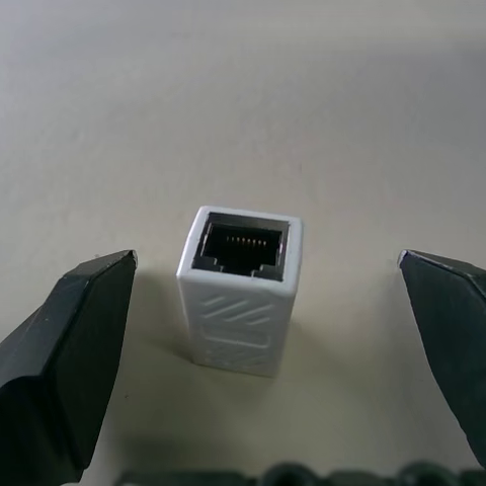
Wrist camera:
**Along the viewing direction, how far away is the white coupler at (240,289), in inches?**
Somewhere near 3.0 inches.

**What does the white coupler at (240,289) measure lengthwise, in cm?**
Looks like 3.7 centimetres.

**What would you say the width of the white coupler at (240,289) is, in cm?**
Maybe 2.2 centimetres.

